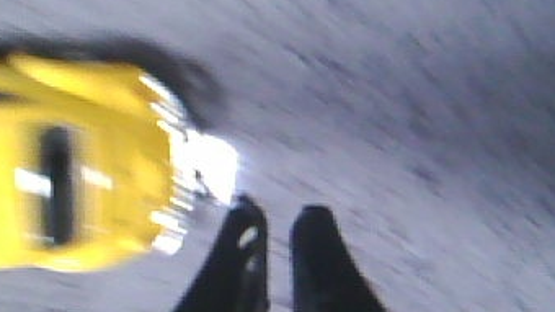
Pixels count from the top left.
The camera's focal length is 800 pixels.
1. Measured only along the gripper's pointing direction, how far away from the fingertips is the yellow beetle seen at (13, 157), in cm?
The axial distance from the jaws to the yellow beetle seen at (13, 157) is 5.8 cm.
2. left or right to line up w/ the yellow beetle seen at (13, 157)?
Relative to my fingers, the yellow beetle seen at (13, 157) is on my left.
